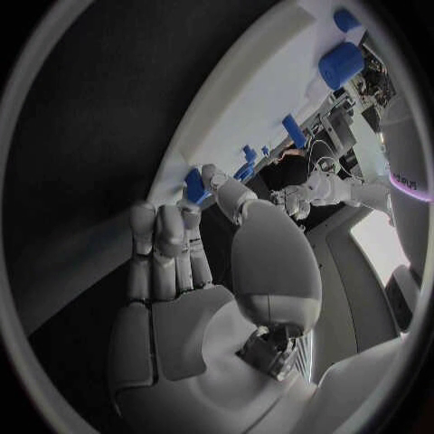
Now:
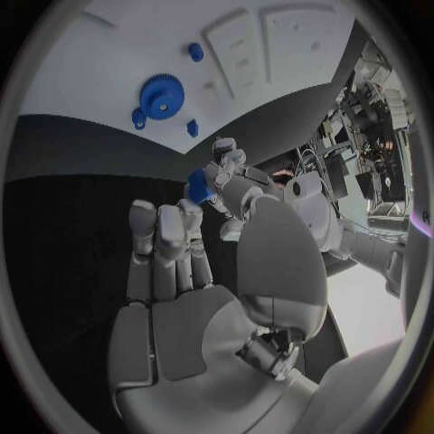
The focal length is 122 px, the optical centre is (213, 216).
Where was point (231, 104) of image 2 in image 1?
[269, 149]
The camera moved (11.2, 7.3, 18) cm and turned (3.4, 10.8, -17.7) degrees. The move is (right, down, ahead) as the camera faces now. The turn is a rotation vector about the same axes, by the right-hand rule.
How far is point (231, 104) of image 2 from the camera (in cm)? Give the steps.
In image 1: (269, 149)
Lens distortion: too large to triangulate
Depth by eye: about 18.9 cm
